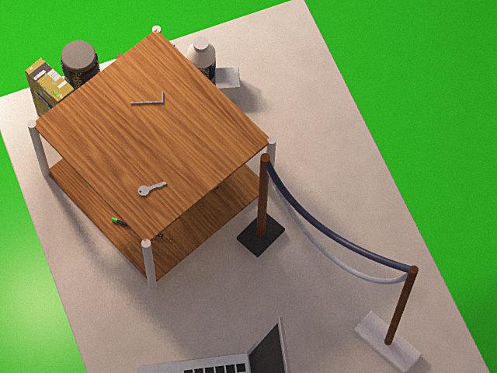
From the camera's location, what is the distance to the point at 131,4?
142.12 inches

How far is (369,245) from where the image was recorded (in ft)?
7.886

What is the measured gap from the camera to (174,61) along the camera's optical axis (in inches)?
91.92

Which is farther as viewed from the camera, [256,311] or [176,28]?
[176,28]

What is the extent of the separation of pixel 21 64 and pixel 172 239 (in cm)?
130.4

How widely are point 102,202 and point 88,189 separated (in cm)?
4.0

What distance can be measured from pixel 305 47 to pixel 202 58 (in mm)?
245

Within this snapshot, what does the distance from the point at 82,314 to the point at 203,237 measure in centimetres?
26.9

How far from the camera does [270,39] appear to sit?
2597 mm

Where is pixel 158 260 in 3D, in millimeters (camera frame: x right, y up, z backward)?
(-168, -139, -2376)

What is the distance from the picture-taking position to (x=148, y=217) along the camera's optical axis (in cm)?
219.9

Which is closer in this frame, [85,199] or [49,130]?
[49,130]

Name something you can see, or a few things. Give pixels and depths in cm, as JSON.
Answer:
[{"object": "bottle", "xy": [203, 57], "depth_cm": 246.1}, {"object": "cube", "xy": [228, 81], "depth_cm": 249.6}]

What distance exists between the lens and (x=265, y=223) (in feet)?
7.697

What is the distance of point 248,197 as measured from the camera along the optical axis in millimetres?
2434

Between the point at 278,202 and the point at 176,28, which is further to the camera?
the point at 176,28

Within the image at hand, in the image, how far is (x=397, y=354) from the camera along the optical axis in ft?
7.536

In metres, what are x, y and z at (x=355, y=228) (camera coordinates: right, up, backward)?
(0.204, -0.079, -2.419)
